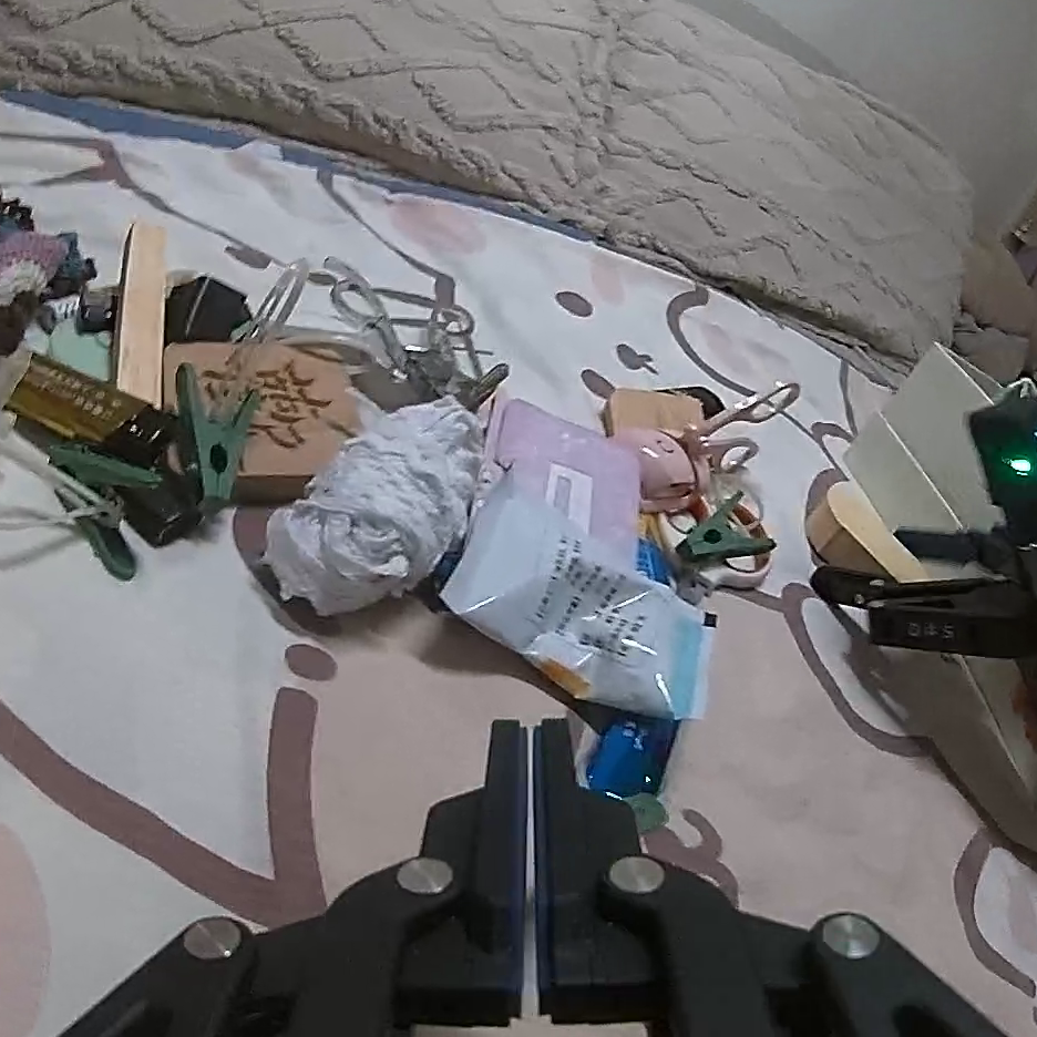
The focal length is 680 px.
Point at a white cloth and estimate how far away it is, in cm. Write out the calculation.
Location: (376, 520)
Opposite edges: (333, 460), (434, 563)
Apparent span = sqrt((434 - 333)**2 + (563 - 460)**2) = 144 px
True span ~ 4.2 cm
Depth = focal length * true span / apparent span = 680 * 4.2 / 144 = 19.8 cm
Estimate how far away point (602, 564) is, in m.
0.23
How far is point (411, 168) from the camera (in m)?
0.54
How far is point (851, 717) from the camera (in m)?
0.26
